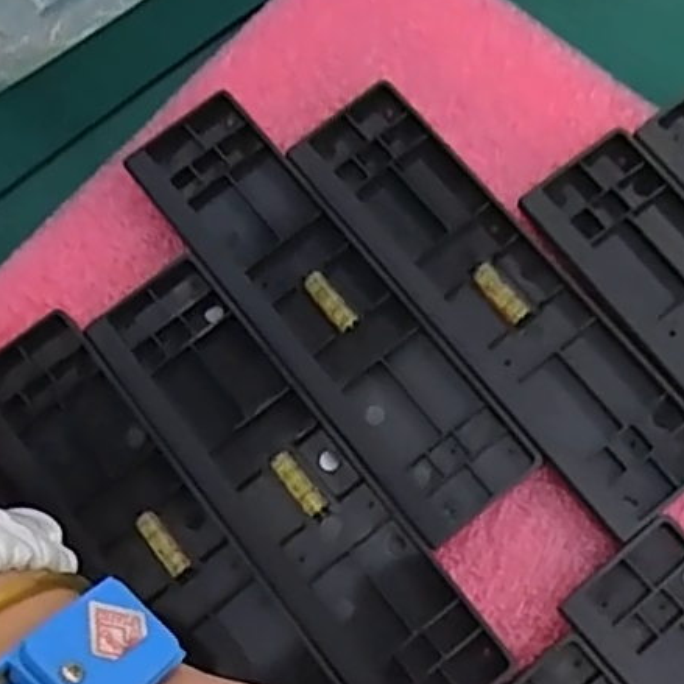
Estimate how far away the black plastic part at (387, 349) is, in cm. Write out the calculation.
Edges: (169, 128), (485, 505)
Actual size: about 15.3 cm
Apparent size = sqrt((485 - 169)^2 + (505 - 128)^2) = 492 px
Focal length: about 910 px
Depth = focal length * actual size / apparent size = 910 * 15.3 / 492 = 28.3 cm
